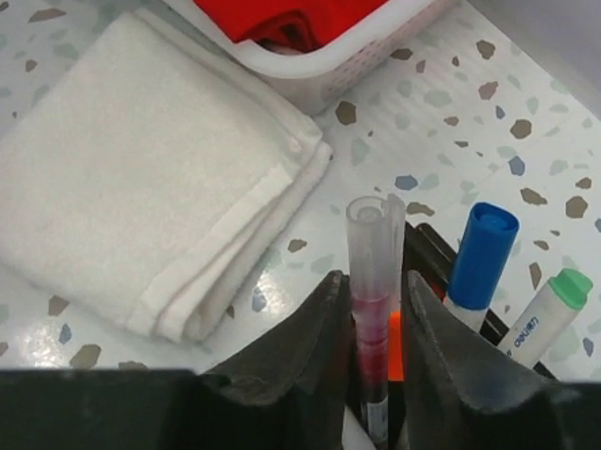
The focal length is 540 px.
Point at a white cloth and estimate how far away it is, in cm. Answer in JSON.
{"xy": [141, 190], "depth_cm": 32.3}
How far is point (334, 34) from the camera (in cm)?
34.6
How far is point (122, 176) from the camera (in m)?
0.327
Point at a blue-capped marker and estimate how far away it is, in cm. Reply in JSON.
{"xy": [491, 228], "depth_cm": 15.7}
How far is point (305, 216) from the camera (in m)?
0.358
